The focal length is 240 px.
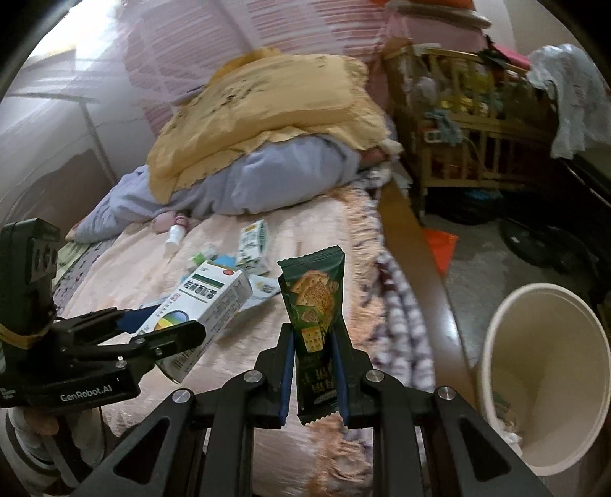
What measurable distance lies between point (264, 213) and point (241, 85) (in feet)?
1.106

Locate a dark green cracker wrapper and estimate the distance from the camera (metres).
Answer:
(313, 302), 0.115 metres

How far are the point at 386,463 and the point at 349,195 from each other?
0.425 meters

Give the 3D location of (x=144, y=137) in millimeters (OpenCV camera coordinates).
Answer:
(-1306, -1075, 1323)

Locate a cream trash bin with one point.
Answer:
[542, 375]

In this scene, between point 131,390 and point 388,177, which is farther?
point 388,177

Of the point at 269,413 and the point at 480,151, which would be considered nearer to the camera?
the point at 269,413

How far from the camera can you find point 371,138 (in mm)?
385

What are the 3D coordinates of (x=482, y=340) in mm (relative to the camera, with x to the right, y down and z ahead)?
(584, 229, 601)

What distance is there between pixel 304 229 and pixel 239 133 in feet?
0.864

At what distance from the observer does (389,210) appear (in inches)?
16.15

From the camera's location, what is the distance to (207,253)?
0.463 metres

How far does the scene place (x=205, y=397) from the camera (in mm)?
70

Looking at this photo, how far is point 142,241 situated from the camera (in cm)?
66.5

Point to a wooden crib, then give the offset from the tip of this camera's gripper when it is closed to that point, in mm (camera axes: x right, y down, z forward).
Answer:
(466, 122), offset (633, -629, 512)

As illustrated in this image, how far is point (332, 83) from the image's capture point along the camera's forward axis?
38.2 centimetres

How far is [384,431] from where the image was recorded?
0.052m

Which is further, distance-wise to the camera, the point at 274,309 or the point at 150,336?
the point at 274,309

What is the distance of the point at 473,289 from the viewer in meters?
0.733

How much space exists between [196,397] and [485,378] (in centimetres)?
25.6
